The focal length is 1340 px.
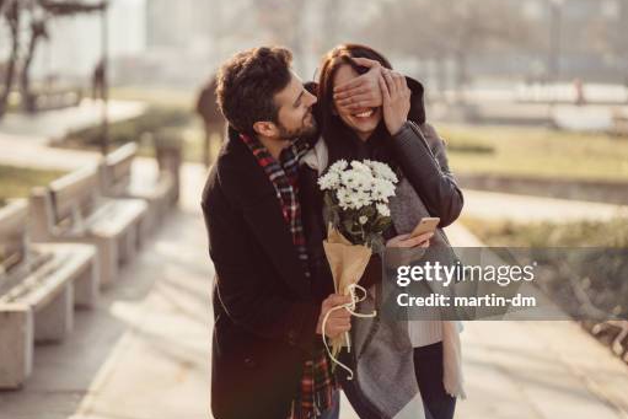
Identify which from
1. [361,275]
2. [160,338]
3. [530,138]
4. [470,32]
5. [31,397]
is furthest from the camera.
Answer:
[470,32]

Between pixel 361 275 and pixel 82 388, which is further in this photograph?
pixel 82 388

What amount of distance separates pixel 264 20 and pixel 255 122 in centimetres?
7516

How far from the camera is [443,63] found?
70.1 m

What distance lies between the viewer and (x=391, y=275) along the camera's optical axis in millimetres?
3618

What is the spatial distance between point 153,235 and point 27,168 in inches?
307

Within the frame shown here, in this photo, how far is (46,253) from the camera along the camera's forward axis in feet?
28.9

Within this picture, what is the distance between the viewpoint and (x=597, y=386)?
22.9 ft

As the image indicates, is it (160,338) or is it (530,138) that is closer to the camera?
(160,338)

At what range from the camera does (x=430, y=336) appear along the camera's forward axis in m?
3.77

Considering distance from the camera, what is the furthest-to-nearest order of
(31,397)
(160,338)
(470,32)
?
(470,32) → (160,338) → (31,397)

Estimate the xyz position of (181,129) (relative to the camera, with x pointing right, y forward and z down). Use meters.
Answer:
(-3.64, 36.83, -2.19)

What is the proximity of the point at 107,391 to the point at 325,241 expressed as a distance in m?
3.50

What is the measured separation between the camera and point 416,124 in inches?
148

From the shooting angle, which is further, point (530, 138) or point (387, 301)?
point (530, 138)

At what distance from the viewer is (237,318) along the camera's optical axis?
11.9ft

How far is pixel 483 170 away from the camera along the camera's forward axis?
22073mm

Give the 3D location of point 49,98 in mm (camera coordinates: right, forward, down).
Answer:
(-9115, 46292, -3816)

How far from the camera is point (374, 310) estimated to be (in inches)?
142

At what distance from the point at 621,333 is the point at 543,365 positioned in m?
1.11

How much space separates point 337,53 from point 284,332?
0.77 meters

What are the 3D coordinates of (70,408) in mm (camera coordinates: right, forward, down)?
(-1151, 6359, 942)

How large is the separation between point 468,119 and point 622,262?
1408 inches
